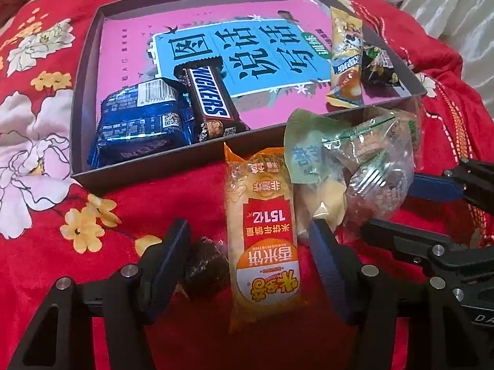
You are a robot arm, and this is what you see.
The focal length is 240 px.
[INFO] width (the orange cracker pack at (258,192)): 35 mm
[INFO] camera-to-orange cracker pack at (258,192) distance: 115 mm
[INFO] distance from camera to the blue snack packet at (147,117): 136 mm
